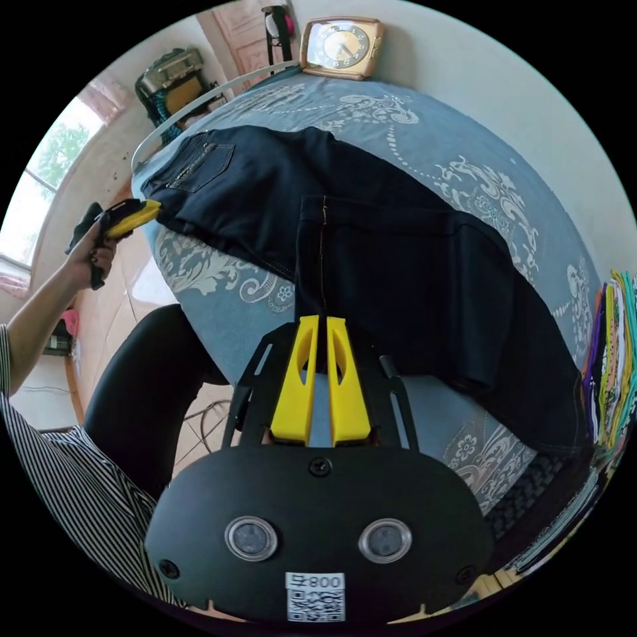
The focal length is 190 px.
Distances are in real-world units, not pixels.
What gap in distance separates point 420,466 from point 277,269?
8.91 inches

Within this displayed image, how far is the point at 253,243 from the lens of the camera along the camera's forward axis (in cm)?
22.1

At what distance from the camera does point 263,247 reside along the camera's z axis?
21.9 cm

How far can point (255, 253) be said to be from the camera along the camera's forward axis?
223 millimetres

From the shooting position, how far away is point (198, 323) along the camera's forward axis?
0.218 m

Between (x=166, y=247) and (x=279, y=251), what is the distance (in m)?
0.226

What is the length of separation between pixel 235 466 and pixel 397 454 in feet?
0.163

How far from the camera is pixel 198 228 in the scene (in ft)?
0.771

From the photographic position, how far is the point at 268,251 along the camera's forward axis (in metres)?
0.219

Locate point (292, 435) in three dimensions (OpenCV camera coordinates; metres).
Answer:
(-0.010, 0.039, 0.058)

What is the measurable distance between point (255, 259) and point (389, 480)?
249 mm

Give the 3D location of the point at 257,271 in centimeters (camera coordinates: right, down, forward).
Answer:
(-8.2, -6.8, 22.6)

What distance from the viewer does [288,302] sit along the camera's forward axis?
20.9cm

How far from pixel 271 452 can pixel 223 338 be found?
191 mm

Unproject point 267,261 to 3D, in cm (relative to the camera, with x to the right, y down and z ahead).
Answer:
(-6.7, -7.9, 22.2)

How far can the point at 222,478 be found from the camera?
0.038 metres

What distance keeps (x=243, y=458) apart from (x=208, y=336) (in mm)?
206

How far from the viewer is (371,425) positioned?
6.2 centimetres
